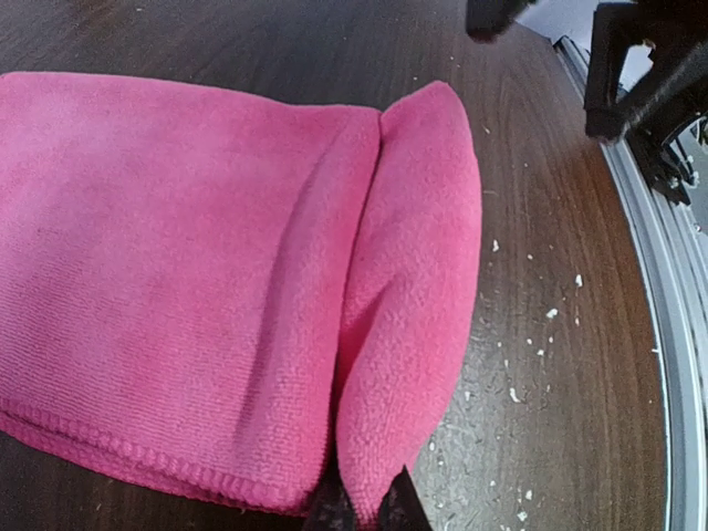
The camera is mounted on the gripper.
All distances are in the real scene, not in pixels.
the spot at (287, 308) to the spot at (622, 294) straight line	18.5 cm
depth to the spot at (450, 364)	9.5 cm
closer one (the spot at (162, 198), the spot at (622, 294))	The spot at (162, 198)
distant one of the spot at (249, 69), the spot at (415, 428)	The spot at (249, 69)
the spot at (287, 308) camera depth	10.2 cm
camera-to-spot at (237, 54) distance	18.7 cm
